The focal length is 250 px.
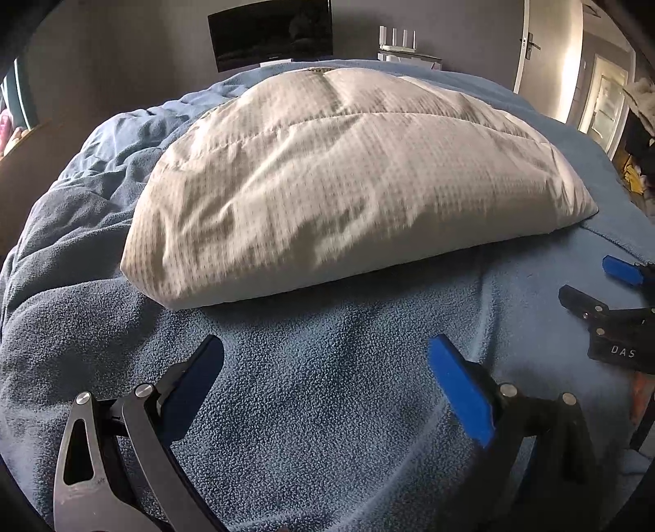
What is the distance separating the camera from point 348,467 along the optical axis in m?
0.097

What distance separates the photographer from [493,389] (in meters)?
0.063

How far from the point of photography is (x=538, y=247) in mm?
192

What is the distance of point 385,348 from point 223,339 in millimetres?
103

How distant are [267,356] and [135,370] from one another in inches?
3.85

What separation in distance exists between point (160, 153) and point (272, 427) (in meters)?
0.424

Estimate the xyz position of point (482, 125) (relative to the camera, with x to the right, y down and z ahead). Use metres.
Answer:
(0.148, -0.135, 0.178)

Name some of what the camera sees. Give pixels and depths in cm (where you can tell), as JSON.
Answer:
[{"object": "white router", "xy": [398, 48]}, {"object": "dark TV", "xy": [269, 32]}, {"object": "blue fleece blanket", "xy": [327, 368], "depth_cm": 13.7}, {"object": "puffy cream quilted cover", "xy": [348, 184], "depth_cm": 14.4}]

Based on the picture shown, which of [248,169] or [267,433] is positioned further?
[248,169]

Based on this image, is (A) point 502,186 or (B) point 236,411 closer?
(B) point 236,411

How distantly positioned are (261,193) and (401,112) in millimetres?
132

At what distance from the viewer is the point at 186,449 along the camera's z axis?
3.90 inches

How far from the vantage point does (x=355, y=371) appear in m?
0.136

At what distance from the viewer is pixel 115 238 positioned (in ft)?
0.635

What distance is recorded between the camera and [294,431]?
113 mm

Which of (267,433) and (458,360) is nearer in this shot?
(458,360)

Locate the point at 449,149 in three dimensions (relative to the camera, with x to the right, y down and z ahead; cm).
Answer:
(8.9, -8.5, 15.4)

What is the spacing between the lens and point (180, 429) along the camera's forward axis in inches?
2.48
